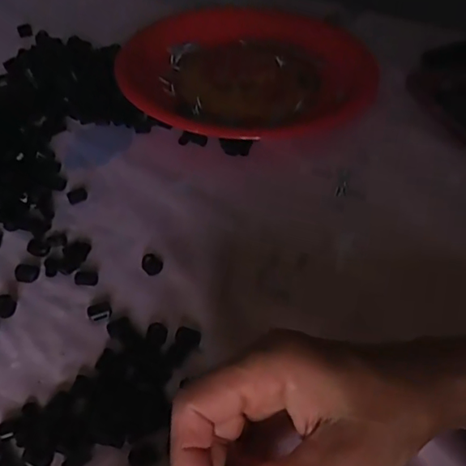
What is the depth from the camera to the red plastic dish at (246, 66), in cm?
57.9
